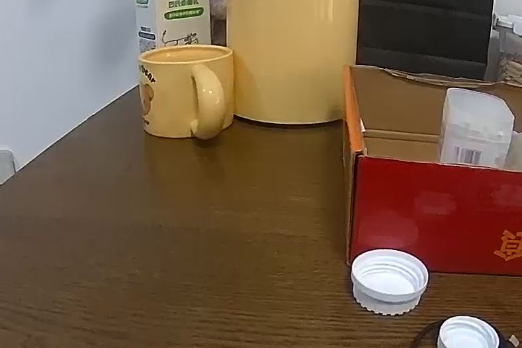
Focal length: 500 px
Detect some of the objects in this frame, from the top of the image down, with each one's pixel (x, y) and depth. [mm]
1. yellow mug: [186, 90], 433 mm
2. clear plastic container: [477, 127], 282 mm
3. white plastic bottle cap: [386, 282], 250 mm

